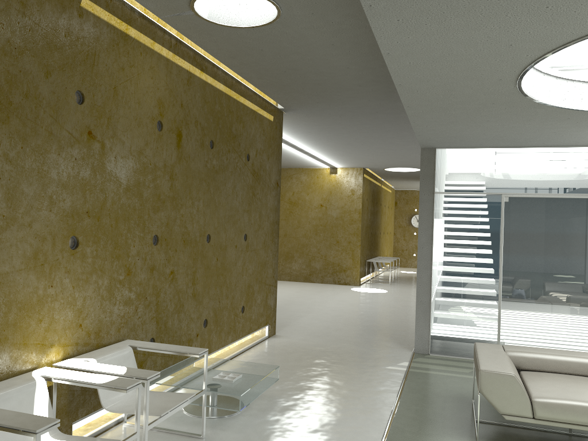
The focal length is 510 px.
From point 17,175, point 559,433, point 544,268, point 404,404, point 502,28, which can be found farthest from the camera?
point 544,268

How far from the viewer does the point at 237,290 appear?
6.16 m

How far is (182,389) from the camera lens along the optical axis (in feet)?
14.3

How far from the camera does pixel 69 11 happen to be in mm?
3391

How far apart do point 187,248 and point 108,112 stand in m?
1.64

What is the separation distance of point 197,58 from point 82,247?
2390 millimetres

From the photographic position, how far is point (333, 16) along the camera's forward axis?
13.4ft

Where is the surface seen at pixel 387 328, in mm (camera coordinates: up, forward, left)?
(-1756, 8259, -1513)

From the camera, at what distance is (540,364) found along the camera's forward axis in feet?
14.5

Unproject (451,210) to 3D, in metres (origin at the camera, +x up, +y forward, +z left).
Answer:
(0.13, 6.60, -2.04)

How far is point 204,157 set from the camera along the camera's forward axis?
526 centimetres

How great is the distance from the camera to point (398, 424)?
166 inches

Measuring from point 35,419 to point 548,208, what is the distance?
587cm

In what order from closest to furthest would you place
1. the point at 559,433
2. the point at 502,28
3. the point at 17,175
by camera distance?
the point at 502,28 → the point at 17,175 → the point at 559,433

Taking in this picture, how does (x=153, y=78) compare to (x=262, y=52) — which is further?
(x=262, y=52)

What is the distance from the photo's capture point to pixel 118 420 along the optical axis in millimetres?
4047

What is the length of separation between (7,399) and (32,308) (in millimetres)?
592

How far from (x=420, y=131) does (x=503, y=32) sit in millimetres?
2843

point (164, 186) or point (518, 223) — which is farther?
point (518, 223)

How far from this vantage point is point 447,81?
3682 mm

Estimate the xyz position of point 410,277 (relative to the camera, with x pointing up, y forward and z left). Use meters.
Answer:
(-1.93, 17.40, -3.99)

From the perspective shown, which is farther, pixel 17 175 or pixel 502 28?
pixel 17 175

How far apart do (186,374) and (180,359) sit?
524mm
